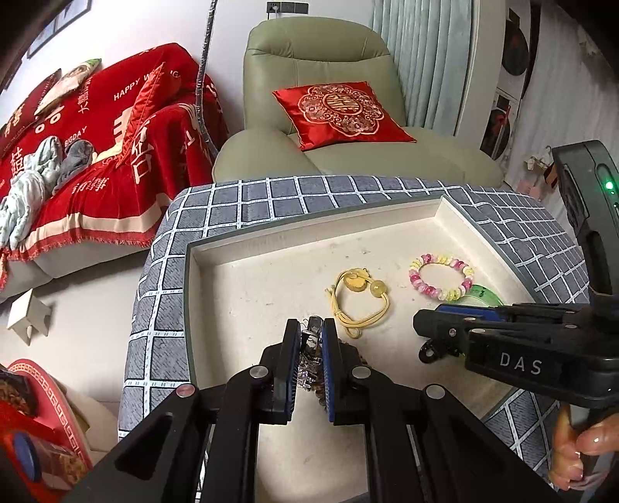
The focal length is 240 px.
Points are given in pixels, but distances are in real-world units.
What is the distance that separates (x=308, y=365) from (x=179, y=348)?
11.0 centimetres

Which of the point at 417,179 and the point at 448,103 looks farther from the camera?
the point at 448,103

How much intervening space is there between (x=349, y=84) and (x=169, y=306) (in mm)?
1013

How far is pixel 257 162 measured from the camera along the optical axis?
0.503 metres

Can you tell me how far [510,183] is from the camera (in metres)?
1.685

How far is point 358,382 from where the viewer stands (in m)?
0.074

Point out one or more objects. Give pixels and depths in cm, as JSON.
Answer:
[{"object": "green armchair", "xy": [348, 155], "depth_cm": 61.9}, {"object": "cream-lined tray", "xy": [205, 252], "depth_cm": 19.8}, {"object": "red throw", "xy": [116, 187], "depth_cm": 55.3}]

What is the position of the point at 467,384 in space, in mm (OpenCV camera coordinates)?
(120, 92, 139)

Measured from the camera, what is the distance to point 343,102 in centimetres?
70.2

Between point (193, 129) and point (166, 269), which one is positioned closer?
point (166, 269)

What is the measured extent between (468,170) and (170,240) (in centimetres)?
82.1

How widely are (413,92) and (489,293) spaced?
122.7cm

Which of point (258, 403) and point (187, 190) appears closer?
point (258, 403)

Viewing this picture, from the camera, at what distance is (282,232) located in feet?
0.704

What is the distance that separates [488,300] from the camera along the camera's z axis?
185mm

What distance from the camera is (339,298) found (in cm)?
19.1

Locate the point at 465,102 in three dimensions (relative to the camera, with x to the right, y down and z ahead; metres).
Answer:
(0.741, -0.787, 0.777)

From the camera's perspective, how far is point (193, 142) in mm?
553
